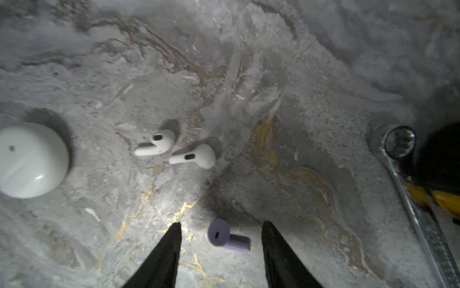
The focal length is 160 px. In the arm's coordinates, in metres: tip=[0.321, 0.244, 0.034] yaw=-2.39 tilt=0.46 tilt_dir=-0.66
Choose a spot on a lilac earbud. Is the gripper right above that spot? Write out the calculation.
Lilac earbud: pixel (227, 237)
Spot straight below the gripper: (222, 212)
Gap right in the picture ≈ 0.005 m
Gap up in the picture ≈ -0.011 m
Picture right, in the arm's axes = (cos(yaw), sin(yaw)) = (cos(-2.39), sin(-2.39)) = (-0.731, -0.683)
Picture up, in the arm's axes = (-sin(yaw), cos(yaw)) = (0.683, -0.731)
Move = gap right × picture right + gap up × picture up = 0.005 × (-0.731, -0.683) + (-0.011) × (0.683, -0.731) = (-0.011, 0.005) m
New position = tip + move = (0.321, 0.244) + (-0.011, 0.005) = (0.310, 0.249) m
Distance to move = √((-0.011)² + 0.005²) = 0.012 m
Lined up (within 0.02 m)? 0.012 < 0.02, so yes
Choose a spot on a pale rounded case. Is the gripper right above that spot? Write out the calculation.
Pale rounded case: pixel (32, 159)
Spot straight below the gripper: (222, 212)
Gap right in the picture ≈ -0.124 m
Gap up in the picture ≈ 0.038 m
Picture right, in the arm's axes = (cos(yaw), sin(yaw)) = (cos(-2.39), sin(-2.39)) = (-0.731, -0.683)
Picture up, in the arm's axes = (-sin(yaw), cos(yaw)) = (0.683, -0.731)
Move = gap right × picture right + gap up × picture up = -0.124 × (-0.731, -0.683) + 0.038 × (0.683, -0.731) = (0.117, 0.057) m
New position = tip + move = (0.321, 0.244) + (0.117, 0.057) = (0.438, 0.301) m
Distance to move = √(0.117² + 0.057²) = 0.130 m
Lined up (within 0.02 m)? 0.130 ≥ 0.02, so no
